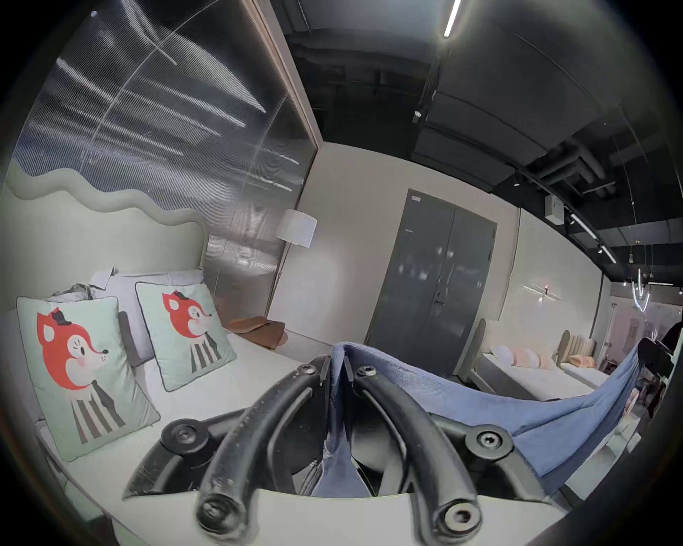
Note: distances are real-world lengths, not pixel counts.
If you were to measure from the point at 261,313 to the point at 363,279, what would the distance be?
1.341 meters

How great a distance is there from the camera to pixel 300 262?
8.552ft

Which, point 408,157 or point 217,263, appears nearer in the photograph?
point 217,263

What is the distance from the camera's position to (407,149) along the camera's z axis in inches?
97.68

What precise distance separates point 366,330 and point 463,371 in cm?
157.3

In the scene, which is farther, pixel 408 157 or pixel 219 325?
pixel 408 157

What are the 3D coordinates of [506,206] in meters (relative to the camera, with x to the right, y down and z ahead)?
(2.547, -1.025, 2.338)

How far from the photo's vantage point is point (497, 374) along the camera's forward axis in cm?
168.2

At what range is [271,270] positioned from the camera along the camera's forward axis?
2342mm

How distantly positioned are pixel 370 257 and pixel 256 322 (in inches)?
62.10

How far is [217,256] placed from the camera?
1.347m

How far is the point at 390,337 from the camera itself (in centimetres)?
254.0

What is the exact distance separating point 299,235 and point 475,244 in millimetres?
2325

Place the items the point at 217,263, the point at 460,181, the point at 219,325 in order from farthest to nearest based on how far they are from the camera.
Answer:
the point at 460,181 → the point at 217,263 → the point at 219,325

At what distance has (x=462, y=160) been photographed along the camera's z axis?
2004 millimetres

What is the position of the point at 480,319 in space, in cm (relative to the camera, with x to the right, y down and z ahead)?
(198.2, 66.5, 240.5)

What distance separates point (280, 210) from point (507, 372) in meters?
3.191

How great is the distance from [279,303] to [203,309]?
6.268 feet

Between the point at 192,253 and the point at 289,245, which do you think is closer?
the point at 192,253

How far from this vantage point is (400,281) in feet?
8.270

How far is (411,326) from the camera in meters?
2.517

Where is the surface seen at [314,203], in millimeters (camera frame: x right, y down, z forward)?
(-367, -933, 2597)

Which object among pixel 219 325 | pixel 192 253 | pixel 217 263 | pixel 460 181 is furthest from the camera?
pixel 460 181
